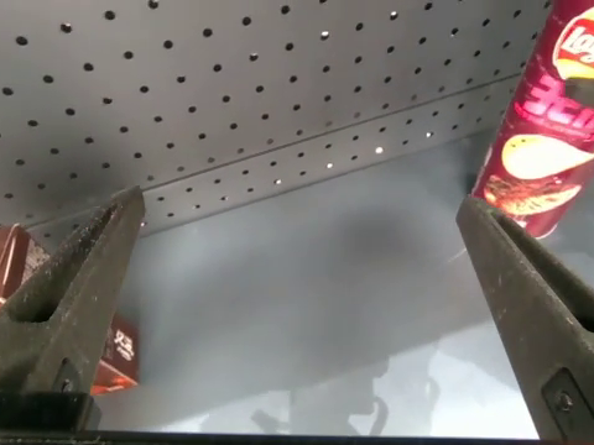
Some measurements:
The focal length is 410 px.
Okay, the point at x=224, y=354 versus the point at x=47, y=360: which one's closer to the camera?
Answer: The point at x=47, y=360, by the look of it.
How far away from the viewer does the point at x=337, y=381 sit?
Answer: 0.279 m from the camera.
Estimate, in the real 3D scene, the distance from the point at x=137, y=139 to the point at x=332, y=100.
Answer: approx 0.147 m
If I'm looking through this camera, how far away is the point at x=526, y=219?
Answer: Roughly 0.309 m.
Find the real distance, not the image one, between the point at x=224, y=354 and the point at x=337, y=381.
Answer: Looks like 0.083 m.
